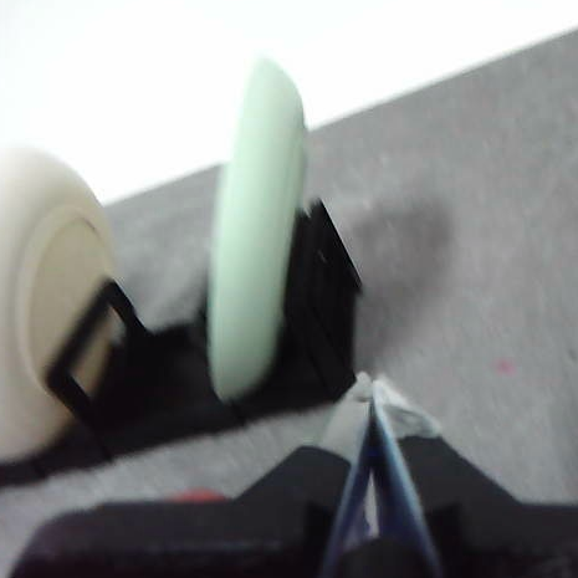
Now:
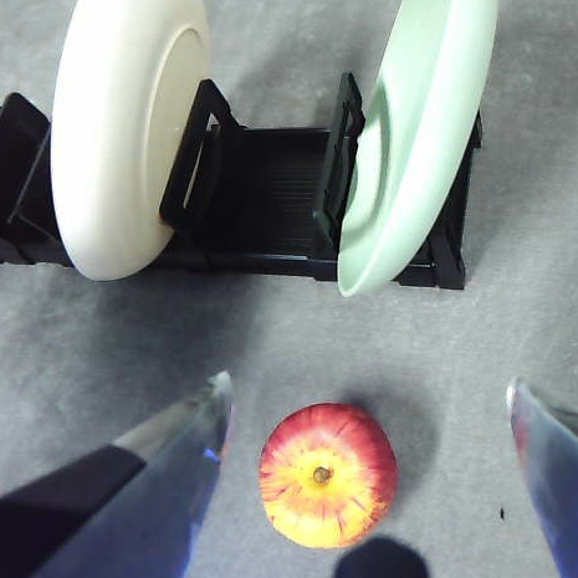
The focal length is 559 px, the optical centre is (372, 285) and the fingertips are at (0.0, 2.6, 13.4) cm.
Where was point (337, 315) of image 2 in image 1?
[233, 463]
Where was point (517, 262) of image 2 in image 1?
[405, 361]
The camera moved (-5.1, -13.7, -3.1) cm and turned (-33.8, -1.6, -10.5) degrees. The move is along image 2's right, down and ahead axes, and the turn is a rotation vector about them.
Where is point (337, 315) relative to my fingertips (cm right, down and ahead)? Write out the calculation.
In image 1: (233, 463)
Lens distortion: small
Corrected for the turn = (233, 463) rotated by (33.8, 1.6, 10.5) degrees = (250, 98)
Disparity in y = 98 - 315 = -217 px
Pixels from centre = 98 - 285 = -187 px
Depth = (focal length * move down - pixels from centre * move ahead) / disparity = (559 * (-13.7) - (-187) * (-3.1)) / (-217) = (-7658.3 - 579.7) / (-217) = -8238 / (-217) = 38.0 cm
Right of the camera = (x - centre x) * depth / focal length = (337 - 372) * 38.0 / 559 = -2.4 cm
Down from the camera = (y - centre y) * depth / focal length = (315 - 285) * 38.0 / 559 = 2.0 cm
Offset = (right, down, depth) - fingertips = (-2.4, 2.0, 38.0) - (0.0, 2.6, 13.4) = (-2.4, -0.6, 24.6) cm
Between the fingers? no
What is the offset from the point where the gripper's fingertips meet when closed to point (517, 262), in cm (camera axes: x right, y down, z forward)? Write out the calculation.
In image 1: (405, 361)
Lens distortion: small
Corrected for the turn = (405, 361) rotated by (33.8, 1.6, 10.5) degrees = (442, 21)
Disparity in y = 21 - 262 = -241 px
Pixels from centre = 21 - 285 = -264 px
Depth = (focal length * move down - pixels from centre * move ahead) / disparity = (559 * (-13.7) - (-264) * (-3.1)) / (-241) = (-7658.3 - 818.4) / (-241) = -8476.7 / (-241) = 35.2 cm
Right of the camera = (x - centre x) * depth / focal length = (517 - 372) * 35.2 / 559 = 9.1 cm
Down from the camera = (y - centre y) * depth / focal length = (262 - 285) * 35.2 / 559 = -1.4 cm
Offset = (right, down, depth) - fingertips = (9.1, -1.4, 35.2) - (0.0, 2.6, 13.4) = (9.1, -4.0, 21.8) cm
Between the fingers? no
